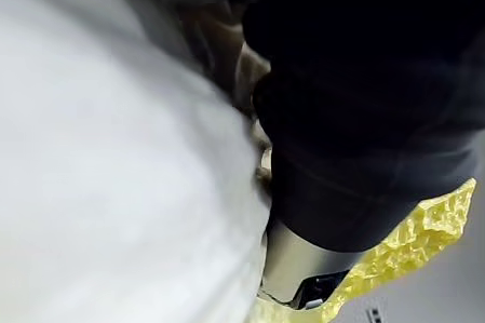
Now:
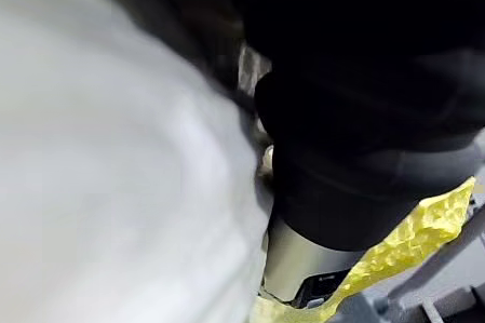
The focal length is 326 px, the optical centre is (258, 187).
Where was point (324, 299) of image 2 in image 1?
on the gripper
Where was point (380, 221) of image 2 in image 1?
on the gripper
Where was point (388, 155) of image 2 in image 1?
on the gripper
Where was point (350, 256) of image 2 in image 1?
on the gripper
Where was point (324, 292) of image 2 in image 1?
on the gripper
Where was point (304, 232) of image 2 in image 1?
on the gripper
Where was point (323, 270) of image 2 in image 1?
on the gripper
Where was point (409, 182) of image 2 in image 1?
on the gripper
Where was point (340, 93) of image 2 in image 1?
on the gripper
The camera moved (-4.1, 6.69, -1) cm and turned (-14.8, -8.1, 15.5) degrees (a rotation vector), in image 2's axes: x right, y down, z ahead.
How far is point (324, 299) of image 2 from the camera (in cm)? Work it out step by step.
Same point in image 1: it moves with the camera, so can't triangulate
Estimated depth ≈ 9.3 cm
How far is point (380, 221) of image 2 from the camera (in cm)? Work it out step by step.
Same point in image 1: it moves with the camera, so can't triangulate
Estimated depth ≈ 6.5 cm
